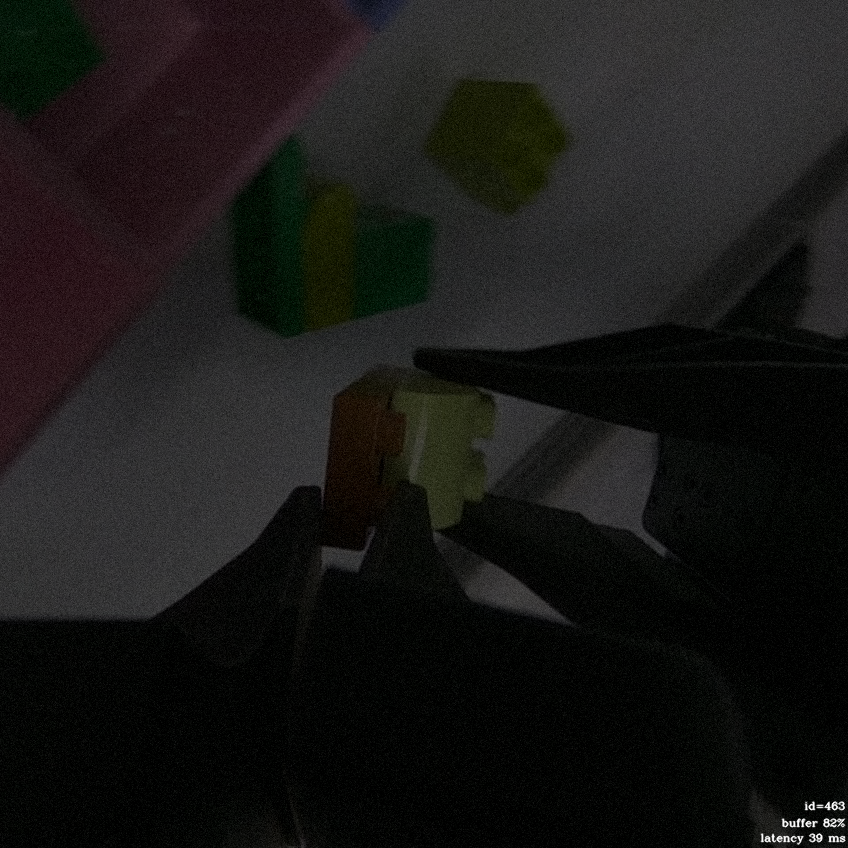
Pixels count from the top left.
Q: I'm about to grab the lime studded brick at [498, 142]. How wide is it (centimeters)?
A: About 4.9 centimeters.
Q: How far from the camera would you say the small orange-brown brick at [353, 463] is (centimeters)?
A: About 14.0 centimeters.
